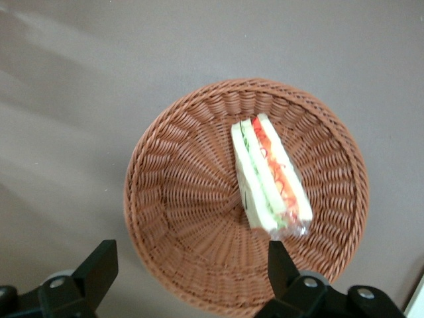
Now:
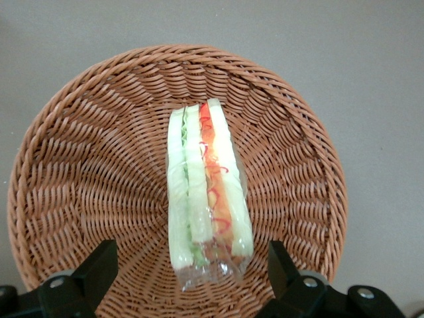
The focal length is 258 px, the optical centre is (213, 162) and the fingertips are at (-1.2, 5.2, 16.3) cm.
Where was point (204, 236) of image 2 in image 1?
[280, 209]
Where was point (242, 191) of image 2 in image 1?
[298, 179]
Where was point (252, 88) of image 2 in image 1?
[291, 104]
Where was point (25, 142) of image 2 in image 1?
[133, 159]
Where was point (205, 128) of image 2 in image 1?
[261, 137]
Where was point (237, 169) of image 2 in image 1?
[291, 164]
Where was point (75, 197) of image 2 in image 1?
[161, 195]
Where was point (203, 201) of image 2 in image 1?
[274, 187]
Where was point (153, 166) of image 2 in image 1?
[219, 168]
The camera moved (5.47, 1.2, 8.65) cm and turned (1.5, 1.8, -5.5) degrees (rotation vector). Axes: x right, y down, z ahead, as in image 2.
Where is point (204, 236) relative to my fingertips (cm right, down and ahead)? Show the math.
Same point in image 1: (280, 209)
Lens distortion: small
With the camera's turn undone = (280, 209) rotated by (-1.5, -1.8, 5.5) degrees = (267, 221)
Disparity in x = 267 - 204 = 63 px
Pixels from centre = 267 - 213 = 54 px
Depth = (focal length * move right - pixels from centre * move ahead) / disparity = (258 * 5.47 - 54 * 8.65) / 63 = (1411.26 - 467.1) / 63 = 944.16 / 63 = 15.0 cm
Right of the camera = (x - centre x) * depth / focal length = (204 - 213) * 15.0 / 258 = -0.5 cm
Down from the camera = (y - centre y) * depth / focal length = (236 - 162) * 15.0 / 258 = 4.3 cm
From the fingertips = (right, down, depth) - fingertips = (-0.5, 4.3, 15.0) - (-1.2, 5.2, 16.3) = (0.7, -0.9, -1.3) cm
If I closed now, would that point be between the fingertips? maybe
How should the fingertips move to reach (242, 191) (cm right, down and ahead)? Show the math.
Same point in image 1: (298, 179)
Lens distortion: small
With the camera's turn undone = (298, 179) rotated by (-1.5, -1.8, 5.5) degrees = (287, 193)
Disparity in x = 287 - 242 = 45 px
Pixels from centre = 287 - 213 = 74 px
Depth = (focal length * move right - pixels from centre * move ahead) / disparity = (258 * 5.47 - 74 * 8.65) / 45 = (1411.26 - 640.1) / 45 = 771.16 / 45 = 17.1 cm
Right of the camera = (x - centre x) * depth / focal length = (242 - 213) * 17.1 / 258 = 1.9 cm
Down from the camera = (y - centre y) * depth / focal length = (191 - 162) * 17.1 / 258 = 1.9 cm
From the fingertips = (right, down, depth) - fingertips = (1.9, 1.9, 17.1) - (-1.2, 5.2, 16.3) = (3.1, -3.3, 0.8) cm
If I closed now, would that point be between the fingertips? no
